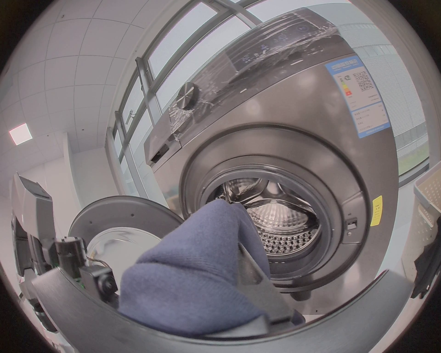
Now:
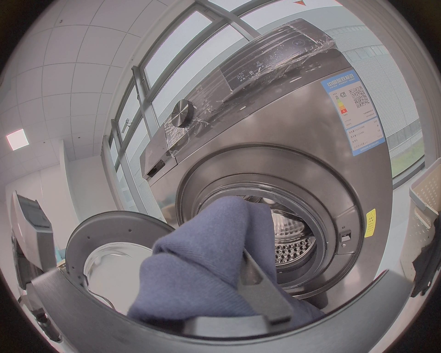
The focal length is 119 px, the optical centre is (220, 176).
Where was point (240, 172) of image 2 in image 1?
[244, 154]
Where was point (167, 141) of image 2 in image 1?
[172, 124]
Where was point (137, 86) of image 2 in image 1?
[141, 77]
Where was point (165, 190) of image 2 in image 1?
[169, 176]
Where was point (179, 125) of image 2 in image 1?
[184, 107]
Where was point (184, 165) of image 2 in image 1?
[188, 148]
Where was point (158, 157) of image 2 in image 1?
[162, 141]
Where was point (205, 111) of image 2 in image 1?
[210, 92]
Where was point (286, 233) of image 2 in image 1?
[289, 225]
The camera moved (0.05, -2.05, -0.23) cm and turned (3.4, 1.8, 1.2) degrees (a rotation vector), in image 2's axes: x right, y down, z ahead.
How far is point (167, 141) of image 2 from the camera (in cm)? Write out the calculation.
In image 1: (172, 124)
Lens distortion: too large to triangulate
Depth ~ 26.3 cm
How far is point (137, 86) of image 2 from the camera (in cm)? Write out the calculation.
In image 1: (141, 77)
Lens distortion: too large to triangulate
Depth ~ 128.8 cm
